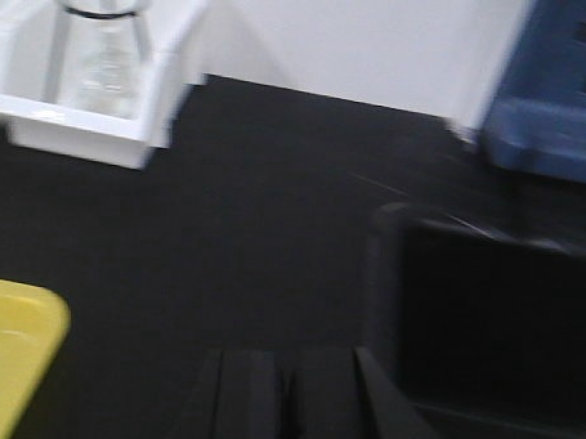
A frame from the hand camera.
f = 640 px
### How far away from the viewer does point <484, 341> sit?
Maybe 69.8cm.

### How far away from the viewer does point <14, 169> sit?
Maybe 61.1cm.

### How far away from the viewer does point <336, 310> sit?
Maybe 52.9cm.

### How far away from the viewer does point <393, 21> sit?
Maybe 71.9cm.

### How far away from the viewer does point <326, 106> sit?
Maybe 77.1cm.

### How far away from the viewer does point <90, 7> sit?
Maybe 64.5cm.

